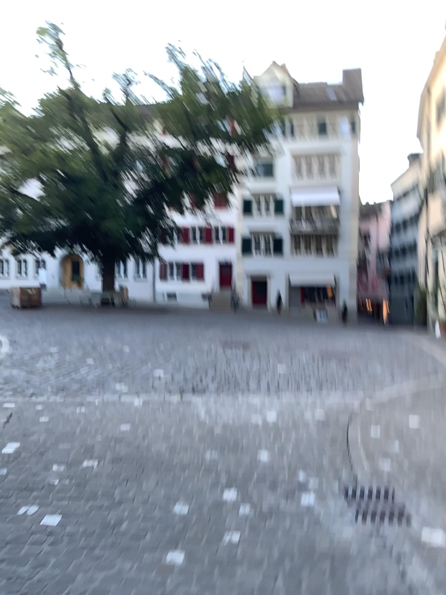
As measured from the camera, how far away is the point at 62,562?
2377 millimetres

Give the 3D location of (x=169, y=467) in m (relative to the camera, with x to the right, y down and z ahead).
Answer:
(-0.38, 1.28, 3.59)

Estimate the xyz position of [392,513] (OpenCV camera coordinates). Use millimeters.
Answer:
(1017, 1327, 2957)

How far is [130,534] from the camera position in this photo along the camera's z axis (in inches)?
104

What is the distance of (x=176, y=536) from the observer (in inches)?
104

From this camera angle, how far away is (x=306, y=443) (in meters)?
4.09

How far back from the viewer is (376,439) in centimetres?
415

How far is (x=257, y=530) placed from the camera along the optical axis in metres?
2.74

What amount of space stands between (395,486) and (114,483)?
74.0 inches

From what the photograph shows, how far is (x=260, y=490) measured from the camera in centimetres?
325

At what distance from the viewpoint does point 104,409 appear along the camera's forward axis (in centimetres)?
498

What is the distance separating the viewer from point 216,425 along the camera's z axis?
14.9 ft

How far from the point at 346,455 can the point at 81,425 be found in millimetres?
2315

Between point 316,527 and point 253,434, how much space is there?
1.55m

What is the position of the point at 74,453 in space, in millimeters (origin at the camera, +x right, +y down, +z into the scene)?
(-1132, 1242, 3797)
